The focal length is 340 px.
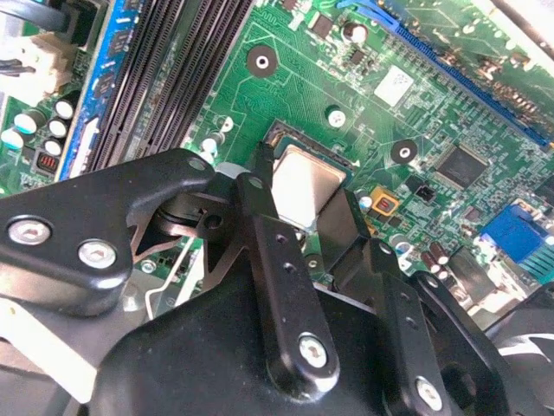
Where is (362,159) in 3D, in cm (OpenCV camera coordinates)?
(3.9, -2.1, 15.7)

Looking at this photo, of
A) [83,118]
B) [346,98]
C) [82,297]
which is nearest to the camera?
[82,297]

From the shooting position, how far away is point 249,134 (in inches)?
5.84

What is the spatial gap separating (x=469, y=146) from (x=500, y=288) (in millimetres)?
69

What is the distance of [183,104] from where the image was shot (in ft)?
0.444

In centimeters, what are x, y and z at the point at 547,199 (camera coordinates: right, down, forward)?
(13.4, -0.3, 16.8)

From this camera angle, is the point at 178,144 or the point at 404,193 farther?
the point at 404,193

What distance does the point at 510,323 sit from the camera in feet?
0.458

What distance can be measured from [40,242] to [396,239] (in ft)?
0.523

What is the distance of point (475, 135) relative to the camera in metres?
0.154

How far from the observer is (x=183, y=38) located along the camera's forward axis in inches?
4.93

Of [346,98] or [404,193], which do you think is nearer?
[346,98]

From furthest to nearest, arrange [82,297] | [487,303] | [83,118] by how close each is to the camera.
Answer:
[487,303], [83,118], [82,297]

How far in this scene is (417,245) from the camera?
18.5cm

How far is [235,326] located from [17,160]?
5.48 inches

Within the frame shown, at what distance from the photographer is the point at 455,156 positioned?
0.158 m

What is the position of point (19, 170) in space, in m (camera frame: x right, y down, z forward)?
(-0.114, -0.016, 0.151)

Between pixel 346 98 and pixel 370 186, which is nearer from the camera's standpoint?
pixel 346 98

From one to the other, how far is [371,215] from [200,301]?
0.392ft

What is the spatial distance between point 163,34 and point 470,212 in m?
0.164

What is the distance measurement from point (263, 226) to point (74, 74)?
3.99 inches

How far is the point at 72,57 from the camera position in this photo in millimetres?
124

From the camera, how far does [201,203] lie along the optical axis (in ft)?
0.352
